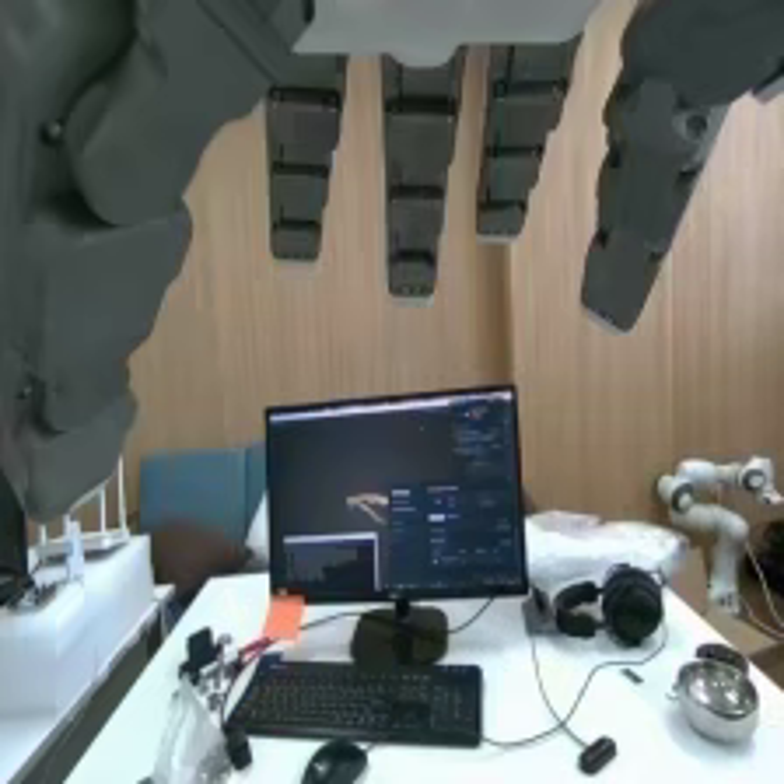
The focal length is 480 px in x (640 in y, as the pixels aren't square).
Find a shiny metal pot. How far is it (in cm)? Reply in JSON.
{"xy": [719, 698], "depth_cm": 74.0}
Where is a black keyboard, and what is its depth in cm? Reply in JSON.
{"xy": [358, 701], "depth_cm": 84.7}
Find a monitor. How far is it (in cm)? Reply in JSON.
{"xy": [397, 498], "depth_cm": 100.4}
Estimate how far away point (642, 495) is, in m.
2.515
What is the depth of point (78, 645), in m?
0.964
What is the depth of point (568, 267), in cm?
246.8
